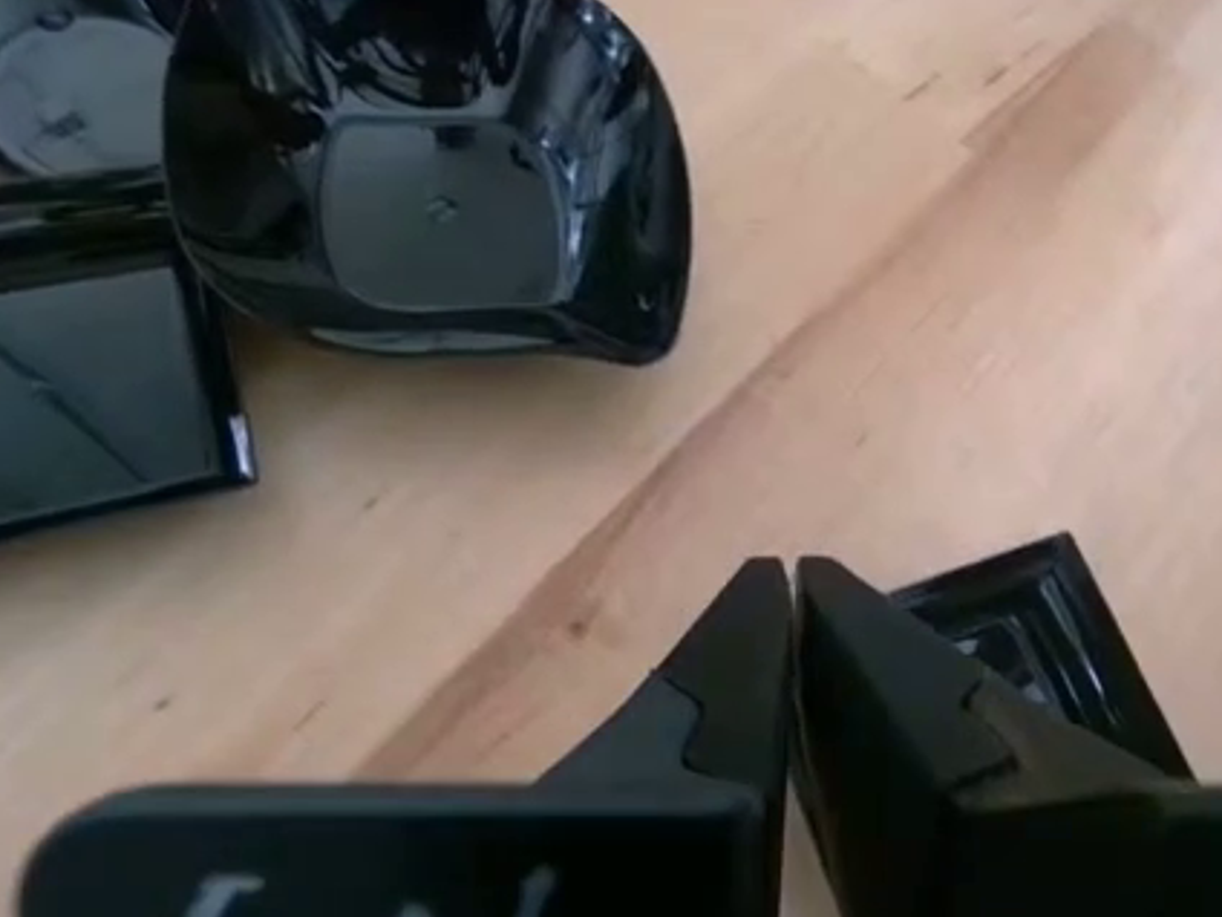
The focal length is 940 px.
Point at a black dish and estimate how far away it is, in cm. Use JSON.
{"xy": [430, 180], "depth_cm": 18.0}
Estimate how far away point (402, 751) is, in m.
0.14
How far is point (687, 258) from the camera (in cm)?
15.9
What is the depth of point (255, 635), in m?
0.14
